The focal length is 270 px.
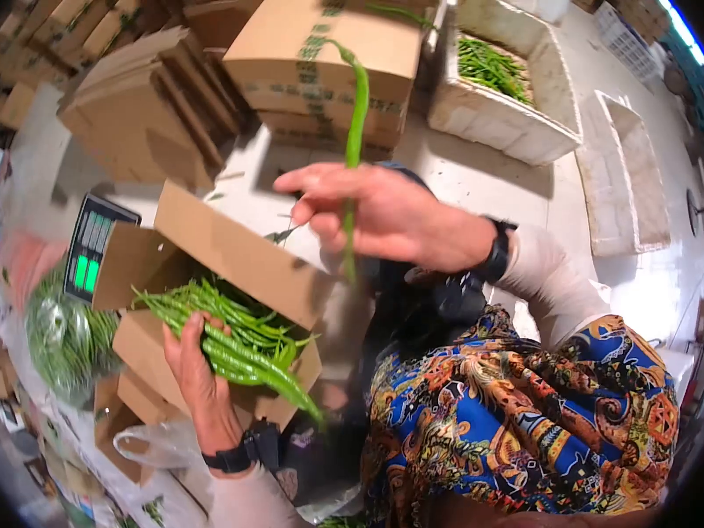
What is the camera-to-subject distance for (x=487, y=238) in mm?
226

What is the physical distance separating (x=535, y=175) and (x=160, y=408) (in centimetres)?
134.5

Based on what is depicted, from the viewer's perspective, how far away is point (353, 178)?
19.7 centimetres

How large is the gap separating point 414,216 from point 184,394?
304 millimetres

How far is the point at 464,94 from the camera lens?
1.720 feet

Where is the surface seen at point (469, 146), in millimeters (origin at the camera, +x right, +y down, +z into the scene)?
(378, -365, 739)

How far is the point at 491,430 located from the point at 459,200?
68.0cm

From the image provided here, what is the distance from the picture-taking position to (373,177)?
0.638ft

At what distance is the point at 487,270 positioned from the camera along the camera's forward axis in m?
0.233

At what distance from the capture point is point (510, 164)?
0.757 metres

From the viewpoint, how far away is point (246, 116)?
2.265ft

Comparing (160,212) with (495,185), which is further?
(495,185)

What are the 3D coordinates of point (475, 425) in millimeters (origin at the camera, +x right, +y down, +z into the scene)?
(117, 153, 203)

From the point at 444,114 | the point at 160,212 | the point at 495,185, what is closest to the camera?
the point at 160,212

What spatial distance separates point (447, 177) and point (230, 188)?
0.652m

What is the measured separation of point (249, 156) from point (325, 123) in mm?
300

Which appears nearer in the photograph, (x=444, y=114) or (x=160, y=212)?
(x=160, y=212)

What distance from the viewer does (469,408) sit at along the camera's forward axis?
227 mm

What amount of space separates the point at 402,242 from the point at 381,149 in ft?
1.632

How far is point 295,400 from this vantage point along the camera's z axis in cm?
28.8

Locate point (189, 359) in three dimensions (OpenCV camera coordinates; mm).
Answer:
(-179, 109, 249)

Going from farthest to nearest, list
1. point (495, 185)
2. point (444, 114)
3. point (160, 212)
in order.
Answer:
point (495, 185) → point (444, 114) → point (160, 212)
